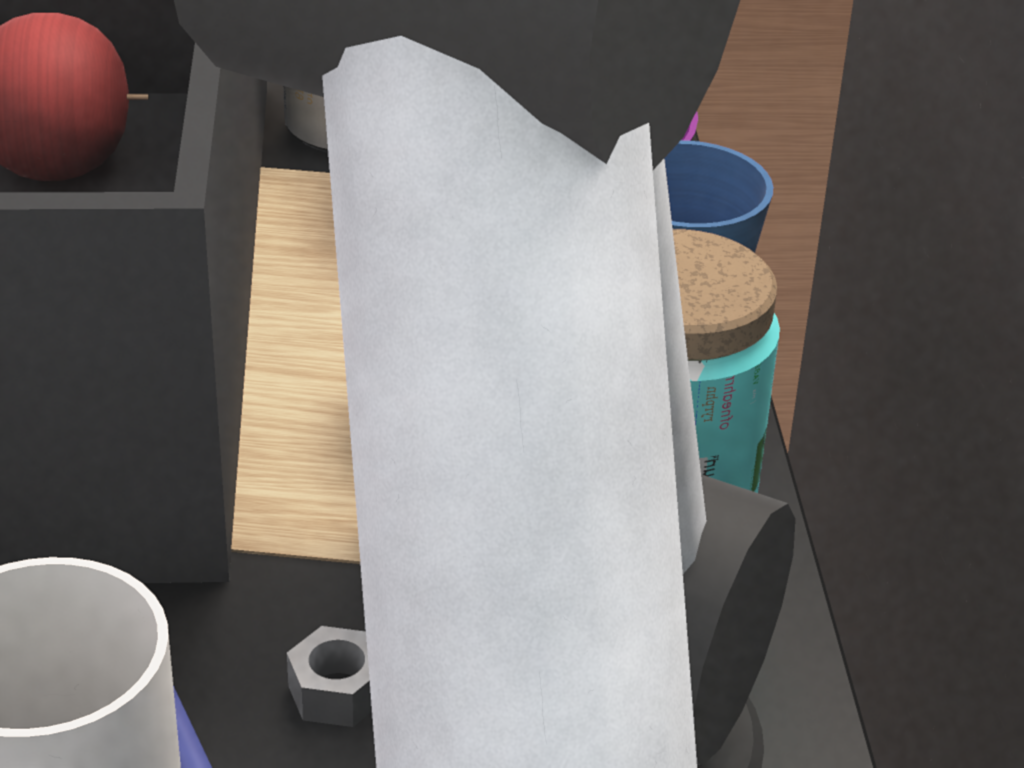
Measured from the camera, the farther of the spot at pixel x=710, y=71 and the nut at x=326, y=692 is the nut at x=326, y=692.
Measured from the camera, the farther of the spot at pixel x=243, y=575 and the spot at pixel x=60, y=573 is the spot at pixel x=243, y=575.
Measured from the camera, the farther of the spot at pixel x=197, y=749 and the spot at pixel x=234, y=330 is the spot at pixel x=234, y=330.
The distance of the nut at x=326, y=692 from the spot at pixel x=234, y=330 is about 17.9 cm.
The spot at pixel x=197, y=749 lies at a distance from the spot at pixel x=214, y=482 of about 10.6 cm.
The estimated depth of the spot at pixel x=220, y=501 from the camera is 76.7 cm.
Along the camera's viewing axis, the spot at pixel x=214, y=482 is 76.1 cm out.
